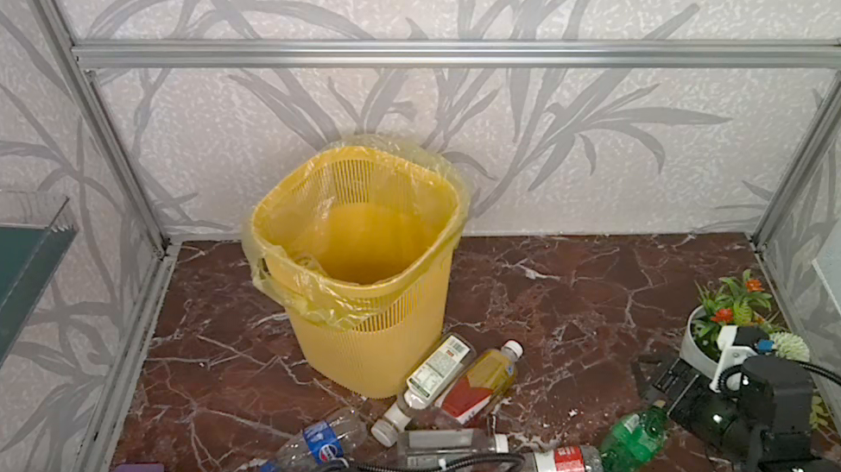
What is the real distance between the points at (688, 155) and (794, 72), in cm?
20.4
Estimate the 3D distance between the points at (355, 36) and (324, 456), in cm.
62.7
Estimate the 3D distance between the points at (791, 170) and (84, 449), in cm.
128.6
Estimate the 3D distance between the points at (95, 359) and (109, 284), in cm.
13.8
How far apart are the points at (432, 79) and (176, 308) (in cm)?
59.7
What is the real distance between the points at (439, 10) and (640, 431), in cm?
68.8
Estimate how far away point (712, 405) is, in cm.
72.2
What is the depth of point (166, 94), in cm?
102.8
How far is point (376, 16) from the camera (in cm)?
93.6
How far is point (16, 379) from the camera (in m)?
0.870
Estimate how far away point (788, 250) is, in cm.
120.2
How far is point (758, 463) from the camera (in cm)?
63.8
